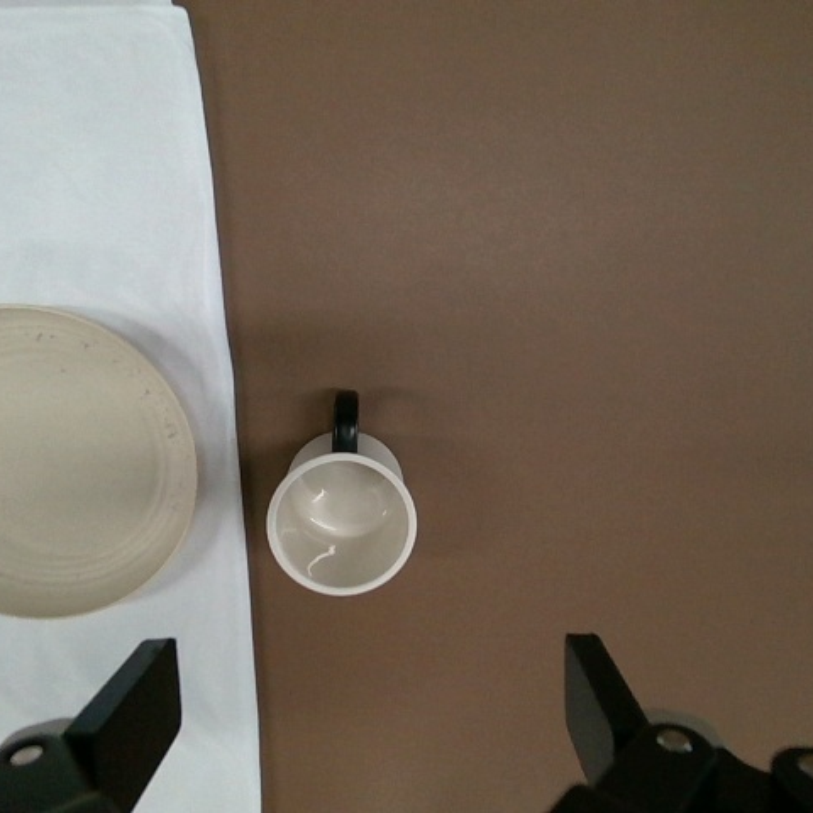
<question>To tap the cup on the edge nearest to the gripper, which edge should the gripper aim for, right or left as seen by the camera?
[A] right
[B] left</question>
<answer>A</answer>
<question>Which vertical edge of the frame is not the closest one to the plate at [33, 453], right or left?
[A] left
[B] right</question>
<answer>B</answer>
